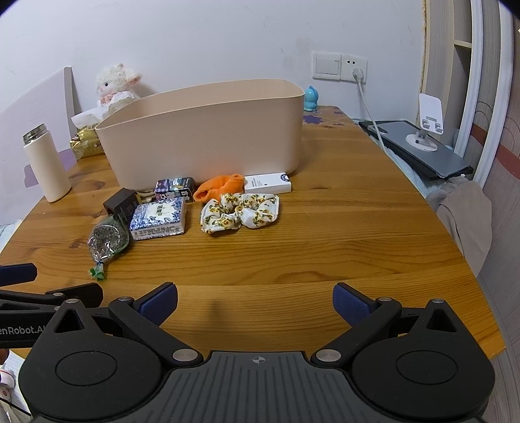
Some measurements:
[INFO] nearest pick (the floral scrunchie, the white flat box): the floral scrunchie
[INFO] the floral scrunchie max extent: 0.09 meters
[INFO] the floral scrunchie measured width: 0.04 meters
[INFO] distance from camera to the orange cloth: 0.29 meters
